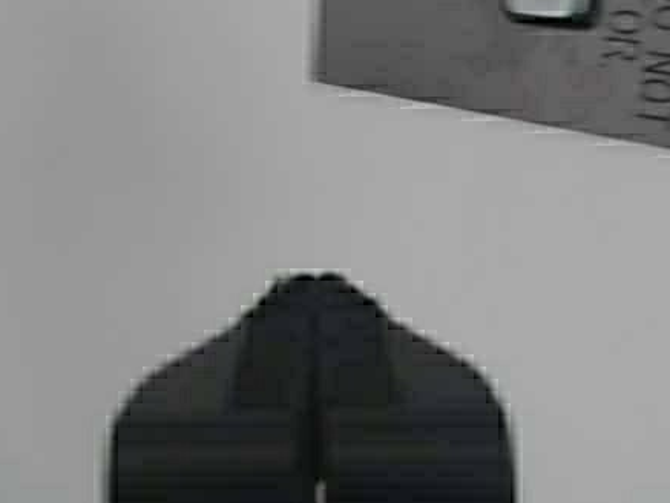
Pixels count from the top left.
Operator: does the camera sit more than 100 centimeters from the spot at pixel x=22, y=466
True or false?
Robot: False.
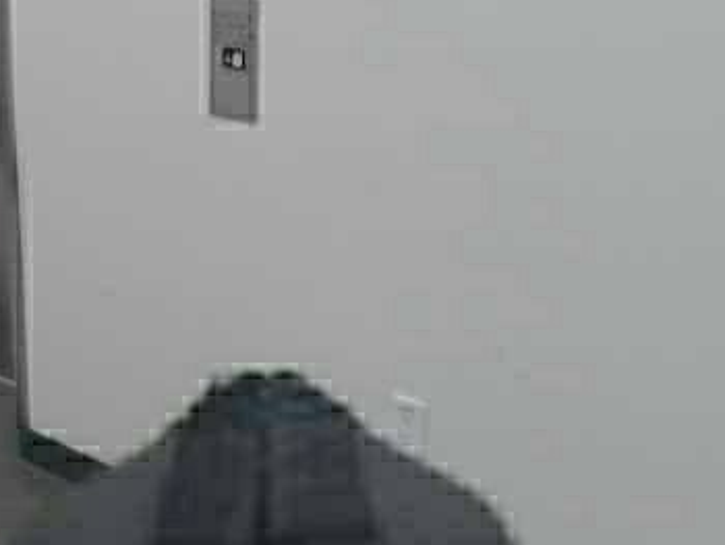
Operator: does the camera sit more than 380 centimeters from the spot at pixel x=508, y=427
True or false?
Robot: False.
